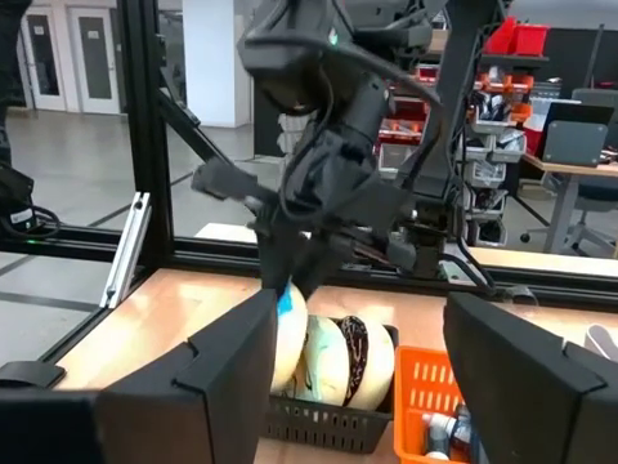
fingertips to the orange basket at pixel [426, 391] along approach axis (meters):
0.178
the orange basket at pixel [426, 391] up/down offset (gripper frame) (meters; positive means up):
-0.185
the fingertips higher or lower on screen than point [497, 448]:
higher
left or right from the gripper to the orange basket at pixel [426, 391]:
right
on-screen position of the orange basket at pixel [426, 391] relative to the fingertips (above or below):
below
